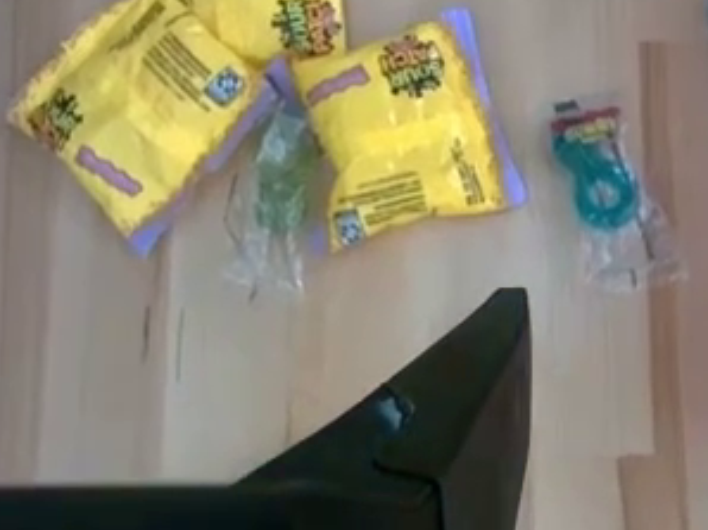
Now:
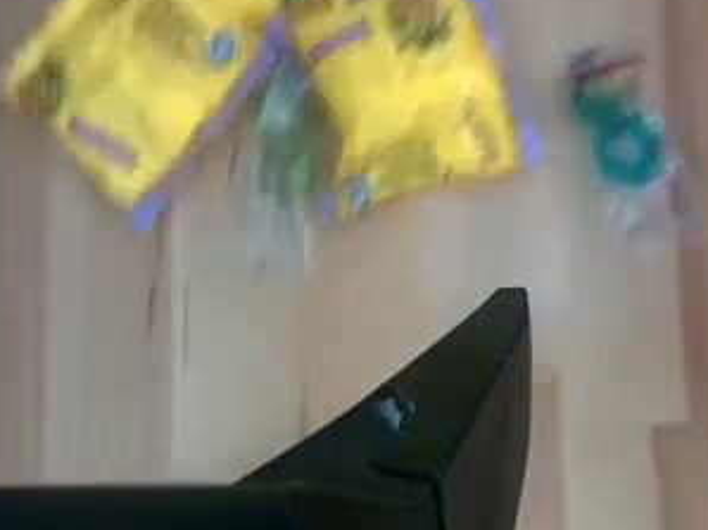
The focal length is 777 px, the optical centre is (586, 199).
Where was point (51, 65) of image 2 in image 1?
[62, 97]
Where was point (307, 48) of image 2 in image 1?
[306, 90]
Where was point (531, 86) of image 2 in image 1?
[514, 132]
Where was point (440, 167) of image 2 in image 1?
[427, 205]
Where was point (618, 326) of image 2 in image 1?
[589, 361]
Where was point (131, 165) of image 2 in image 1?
[135, 192]
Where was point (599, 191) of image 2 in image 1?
[577, 232]
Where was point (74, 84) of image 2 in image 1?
[84, 115]
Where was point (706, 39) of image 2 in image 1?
[681, 92]
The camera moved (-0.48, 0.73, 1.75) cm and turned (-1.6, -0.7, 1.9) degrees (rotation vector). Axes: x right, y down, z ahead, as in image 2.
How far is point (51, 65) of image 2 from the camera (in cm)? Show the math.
In image 1: (62, 97)
Lens distortion: too large to triangulate
Depth by eye ≈ 26.4 cm
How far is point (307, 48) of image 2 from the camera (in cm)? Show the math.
In image 1: (306, 90)
Lens distortion: small
With the camera's turn undone = (306, 90) rotated by (1.6, 0.7, -1.9) degrees = (312, 78)
Shift in y = 78 - 48 = 30 px
Pixels from centre = 78 - 199 = -121 px
Depth = (focal length · move down - pixels from centre · move ahead) / shift = (777 · 0.73 - (-121) · 1.75) / 30 = (567.21 - (-211.75)) / 30 = 778.96 / 30 = 26.0 cm
